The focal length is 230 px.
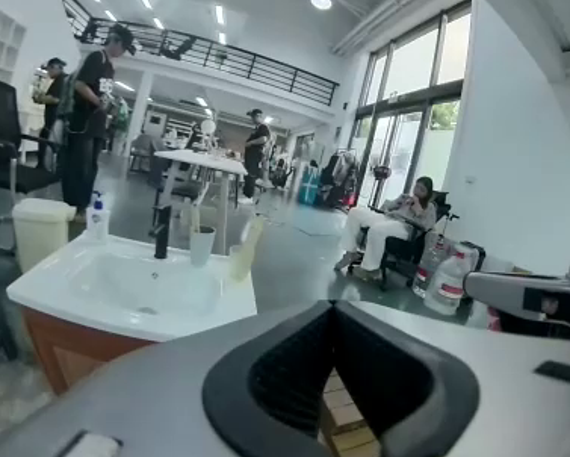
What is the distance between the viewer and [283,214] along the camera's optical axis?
378.9 cm

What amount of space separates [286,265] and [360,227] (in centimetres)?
76.3

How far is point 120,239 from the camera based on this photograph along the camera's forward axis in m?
0.744

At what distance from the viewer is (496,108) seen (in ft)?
5.362

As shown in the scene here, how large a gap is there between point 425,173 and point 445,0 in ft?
10.620

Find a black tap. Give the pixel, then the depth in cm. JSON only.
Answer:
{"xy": [164, 229], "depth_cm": 70.1}

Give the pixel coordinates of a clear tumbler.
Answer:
(198, 245)

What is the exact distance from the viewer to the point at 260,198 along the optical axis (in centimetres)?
452.8

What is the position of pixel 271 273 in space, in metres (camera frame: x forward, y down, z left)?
(1.891, 0.363, 0.113)

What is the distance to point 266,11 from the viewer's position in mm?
4715

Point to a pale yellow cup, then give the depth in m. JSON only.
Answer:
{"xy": [241, 258], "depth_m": 0.728}

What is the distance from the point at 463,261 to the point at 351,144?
14.702 feet

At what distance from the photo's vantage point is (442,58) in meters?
2.589

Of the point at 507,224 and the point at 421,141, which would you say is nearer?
the point at 507,224

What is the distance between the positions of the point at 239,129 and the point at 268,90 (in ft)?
6.605

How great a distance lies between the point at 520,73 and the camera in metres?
1.264

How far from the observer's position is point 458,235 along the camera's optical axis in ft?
7.155

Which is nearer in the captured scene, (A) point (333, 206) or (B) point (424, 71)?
(B) point (424, 71)

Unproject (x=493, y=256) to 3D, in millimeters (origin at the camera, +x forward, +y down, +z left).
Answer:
(1732, 368, -2036)

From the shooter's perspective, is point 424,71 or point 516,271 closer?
point 516,271
